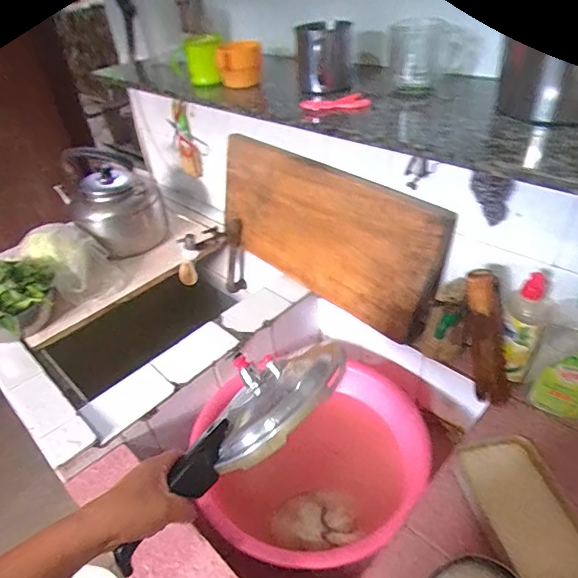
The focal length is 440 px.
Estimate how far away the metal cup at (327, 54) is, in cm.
68.9
